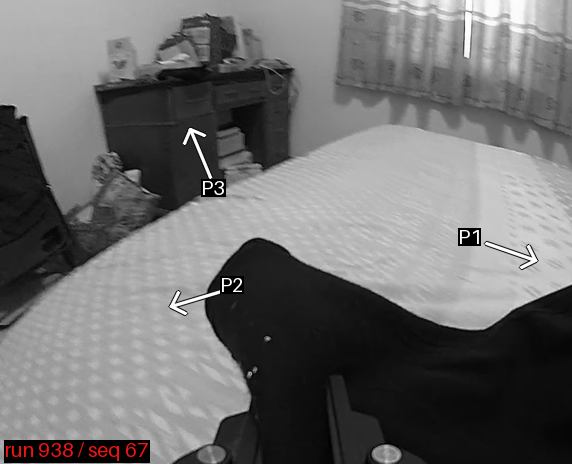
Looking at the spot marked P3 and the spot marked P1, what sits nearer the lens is the spot marked P1.
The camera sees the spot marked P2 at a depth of 319 mm.
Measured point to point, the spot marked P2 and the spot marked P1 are 481 mm apart.
